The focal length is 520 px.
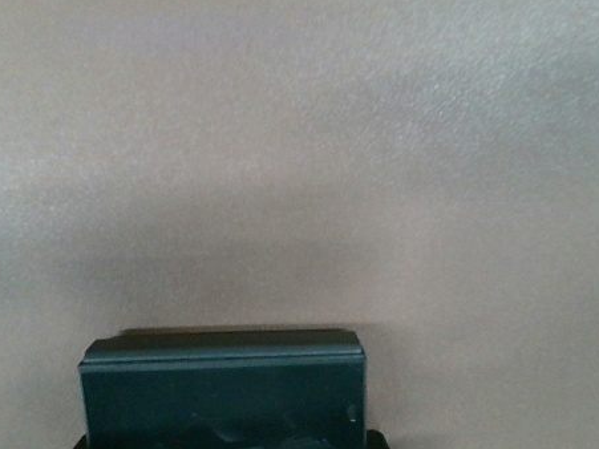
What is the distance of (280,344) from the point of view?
0.129 metres

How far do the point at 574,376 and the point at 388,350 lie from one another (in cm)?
5.3

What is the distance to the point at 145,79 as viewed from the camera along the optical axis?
0.434 feet

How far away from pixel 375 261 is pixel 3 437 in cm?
12.0

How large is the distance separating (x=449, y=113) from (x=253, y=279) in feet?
0.218

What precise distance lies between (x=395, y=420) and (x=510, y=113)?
0.088 m

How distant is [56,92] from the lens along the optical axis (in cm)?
13.2

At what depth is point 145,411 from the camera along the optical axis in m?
0.124

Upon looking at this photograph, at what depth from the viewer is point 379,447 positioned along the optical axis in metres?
0.137

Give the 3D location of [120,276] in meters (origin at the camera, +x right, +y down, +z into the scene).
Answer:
(-0.049, 0.014, 0.138)

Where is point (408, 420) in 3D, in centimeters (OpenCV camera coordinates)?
(3.1, 5.6, 14.5)

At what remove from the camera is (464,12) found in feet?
0.436

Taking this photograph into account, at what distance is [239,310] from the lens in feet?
0.458

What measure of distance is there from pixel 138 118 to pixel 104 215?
0.090 feet

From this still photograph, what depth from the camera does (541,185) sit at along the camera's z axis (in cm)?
13.8

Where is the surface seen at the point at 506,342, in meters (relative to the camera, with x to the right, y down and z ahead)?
(0.057, 0.033, 0.143)

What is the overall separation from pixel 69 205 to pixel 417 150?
93 millimetres

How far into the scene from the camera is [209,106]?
133mm
